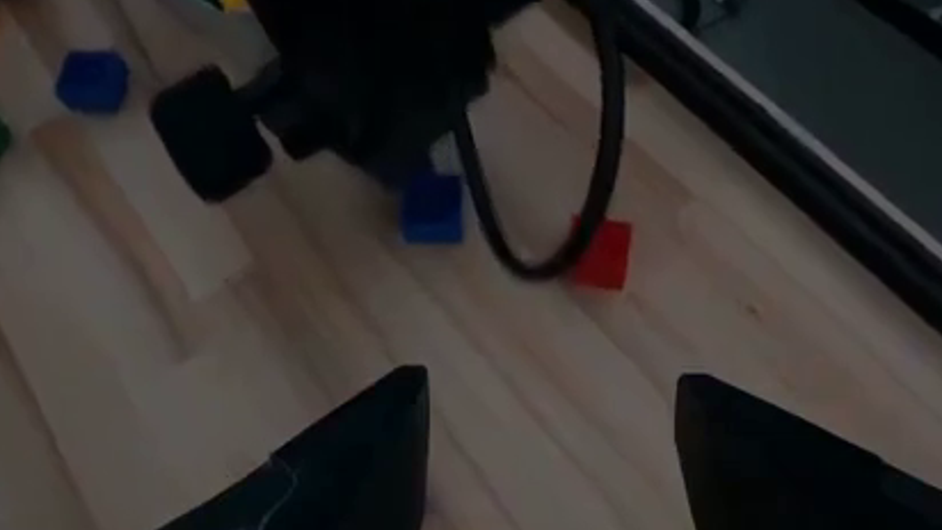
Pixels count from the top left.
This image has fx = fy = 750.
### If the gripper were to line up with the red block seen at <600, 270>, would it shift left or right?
right

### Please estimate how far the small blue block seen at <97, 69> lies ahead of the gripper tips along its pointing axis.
14.6 in ahead.

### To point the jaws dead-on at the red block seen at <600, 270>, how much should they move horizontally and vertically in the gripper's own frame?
The gripper should go 1.8 in right and 3.0 in down.

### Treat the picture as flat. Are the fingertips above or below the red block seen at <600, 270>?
In the picture, the fingertips are below the red block seen at <600, 270>.

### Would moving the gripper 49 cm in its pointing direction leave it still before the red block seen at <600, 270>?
nope

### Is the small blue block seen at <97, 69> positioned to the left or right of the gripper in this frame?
Should be left.

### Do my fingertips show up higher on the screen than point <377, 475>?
Yep.

